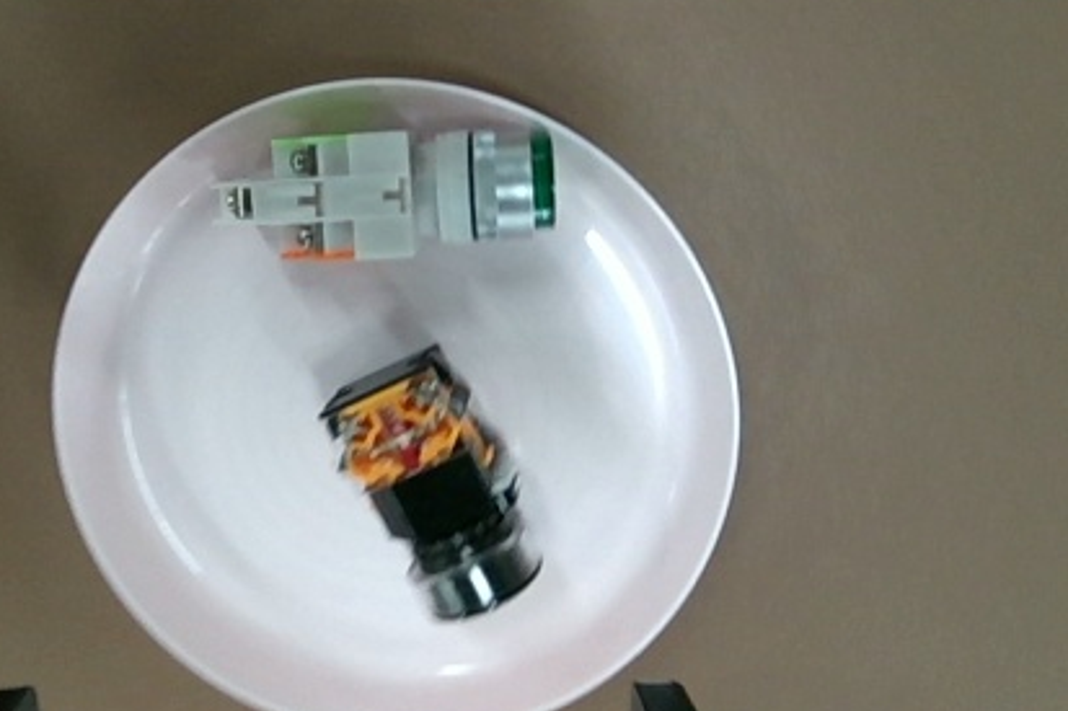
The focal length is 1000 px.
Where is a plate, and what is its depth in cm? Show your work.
Location: (202, 347)
Endpoints: (55, 409), (738, 409)
Span in pixels = 738 − 55 = 683 px
True span ≈ 18.5 cm
Distance from the camera = focal length × true span ÷ span in pixels = 1000 × 18.5 ÷ 683 = 27.1 cm
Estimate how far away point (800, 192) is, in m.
0.260
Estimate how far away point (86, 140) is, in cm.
27.9
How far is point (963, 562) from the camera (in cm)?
27.6
